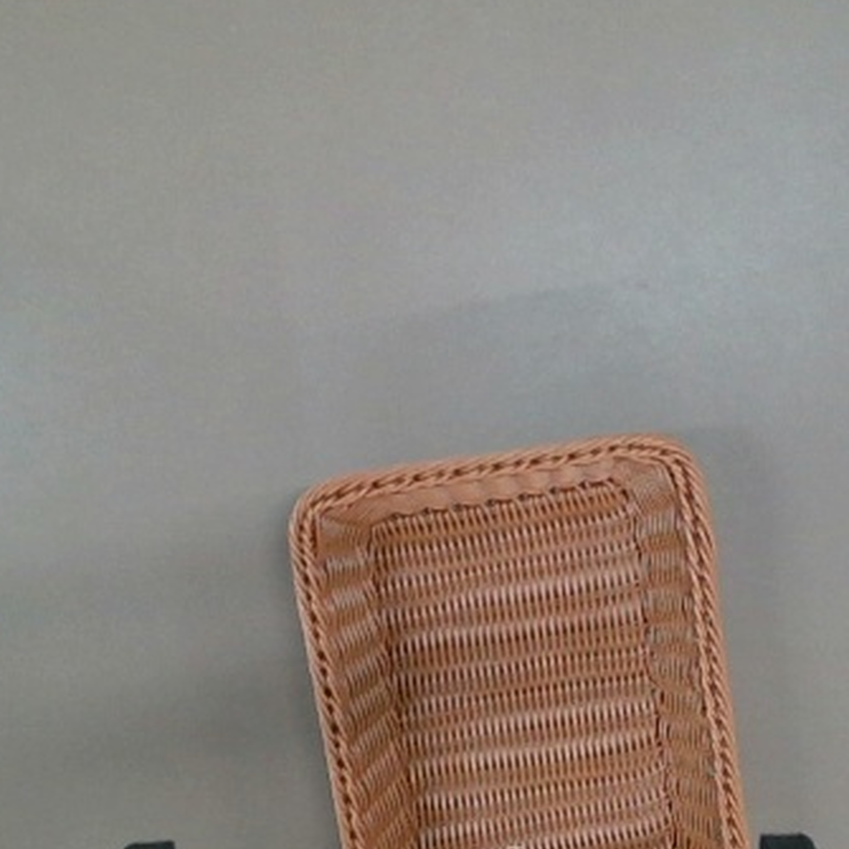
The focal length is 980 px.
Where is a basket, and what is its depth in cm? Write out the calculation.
Pixel: (510, 619)
Edges: (327, 753), (726, 696)
Size in the image = sqrt((726 - 327)^2 + (753 - 696)^2) = 403 px
True size ≈ 23.5 cm
Depth = focal length * true size / size in the image = 980 * 23.5 / 403 = 57.1 cm
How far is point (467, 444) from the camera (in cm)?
61.6
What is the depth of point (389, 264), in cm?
60.3
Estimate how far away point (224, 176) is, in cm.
59.6
